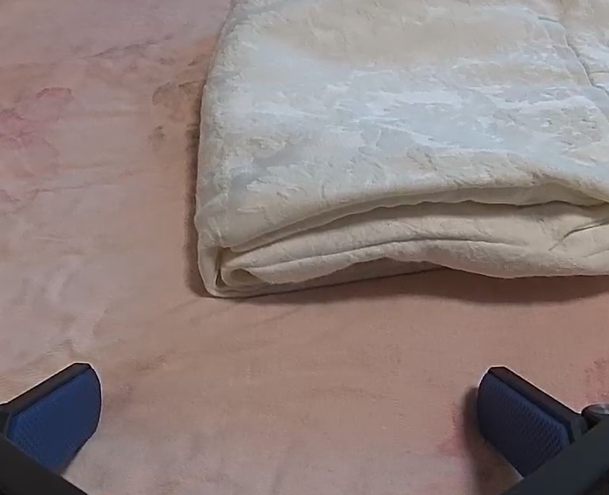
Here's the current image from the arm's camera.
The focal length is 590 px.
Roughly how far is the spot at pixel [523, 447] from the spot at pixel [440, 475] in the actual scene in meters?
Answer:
0.035 m
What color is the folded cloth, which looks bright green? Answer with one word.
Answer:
Cream
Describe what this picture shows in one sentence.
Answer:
A folded cream-colored cloth lies on a pinkish fabric surface, with two blue-padded gripper fingers at the bottom edge of the view.
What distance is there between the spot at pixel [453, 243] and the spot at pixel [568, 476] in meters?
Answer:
0.117 m
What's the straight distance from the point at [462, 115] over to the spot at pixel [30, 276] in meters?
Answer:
0.179 m
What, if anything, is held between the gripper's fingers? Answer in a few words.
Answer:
Nothing, the gripper is open
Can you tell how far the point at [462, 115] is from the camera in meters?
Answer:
0.227 m
